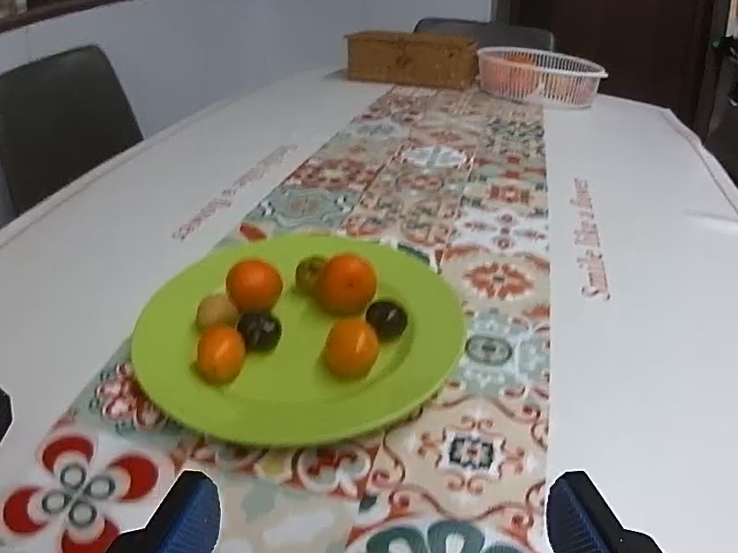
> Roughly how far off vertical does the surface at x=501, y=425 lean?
89 deg
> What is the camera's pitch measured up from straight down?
58 deg
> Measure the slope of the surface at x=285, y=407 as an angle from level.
20 deg
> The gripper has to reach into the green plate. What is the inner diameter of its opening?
19.5 cm
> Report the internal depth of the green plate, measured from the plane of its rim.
1.6 cm
